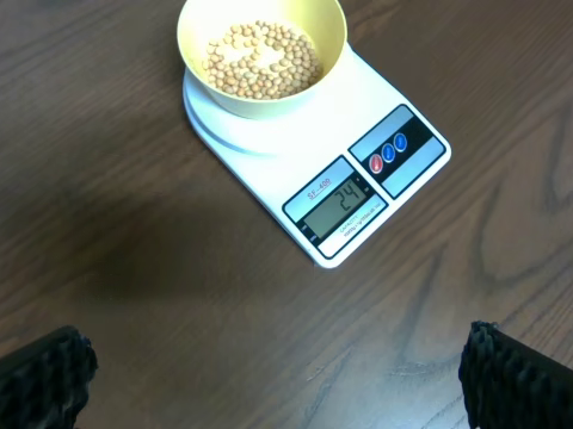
Along the direction of approach, how far does the white scale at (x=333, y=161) lie ahead of the tips? Answer in cm.
about 22.6 cm
What is the lateral distance, with direction, from the gripper tips to the white scale? Answer in cm.
right 4.3 cm
